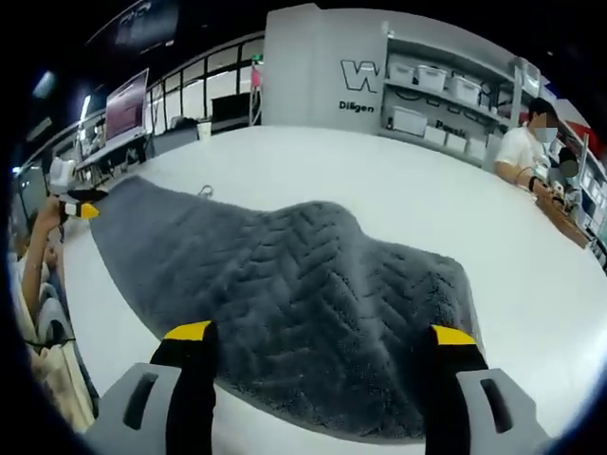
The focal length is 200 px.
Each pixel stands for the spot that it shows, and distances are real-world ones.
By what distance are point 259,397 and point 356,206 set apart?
0.244 m

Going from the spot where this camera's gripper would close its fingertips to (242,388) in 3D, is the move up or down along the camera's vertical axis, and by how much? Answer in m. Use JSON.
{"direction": "down", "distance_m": 0.027}

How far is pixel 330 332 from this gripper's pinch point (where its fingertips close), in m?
0.021

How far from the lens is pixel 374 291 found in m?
0.129

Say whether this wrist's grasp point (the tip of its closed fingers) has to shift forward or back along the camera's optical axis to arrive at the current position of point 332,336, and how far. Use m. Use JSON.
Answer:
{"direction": "back", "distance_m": 0.023}

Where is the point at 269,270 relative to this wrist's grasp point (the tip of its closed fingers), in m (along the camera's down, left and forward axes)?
(-0.029, 0.045, 0.022)

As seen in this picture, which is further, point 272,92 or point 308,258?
point 272,92

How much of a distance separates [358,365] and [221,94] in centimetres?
465.2

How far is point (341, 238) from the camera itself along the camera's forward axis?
15.6cm

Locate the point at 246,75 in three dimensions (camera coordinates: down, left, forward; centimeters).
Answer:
(-303.2, 128.6, 271.6)

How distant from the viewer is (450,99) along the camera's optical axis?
4.139 feet

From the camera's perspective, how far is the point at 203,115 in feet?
11.297

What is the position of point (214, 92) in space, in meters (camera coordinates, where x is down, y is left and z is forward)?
(-3.056, 2.117, 3.060)

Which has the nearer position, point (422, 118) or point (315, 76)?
point (422, 118)

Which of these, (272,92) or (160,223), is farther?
(272,92)

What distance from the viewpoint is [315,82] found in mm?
2123

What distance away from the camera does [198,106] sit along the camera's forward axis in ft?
10.938

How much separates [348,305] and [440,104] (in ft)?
9.278

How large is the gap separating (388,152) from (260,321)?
650 mm

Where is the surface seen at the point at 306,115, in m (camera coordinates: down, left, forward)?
(-1.680, 0.103, 2.429)

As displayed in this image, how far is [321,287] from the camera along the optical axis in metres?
0.127

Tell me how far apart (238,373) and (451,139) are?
2.531 meters

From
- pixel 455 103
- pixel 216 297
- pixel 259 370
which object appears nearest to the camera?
pixel 259 370

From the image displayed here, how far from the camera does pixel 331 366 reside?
9.3 centimetres

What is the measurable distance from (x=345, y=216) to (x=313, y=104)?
2.788 m

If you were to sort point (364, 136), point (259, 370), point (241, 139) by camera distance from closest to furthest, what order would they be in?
point (259, 370) → point (241, 139) → point (364, 136)

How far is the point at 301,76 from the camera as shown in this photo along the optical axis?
6.846 feet
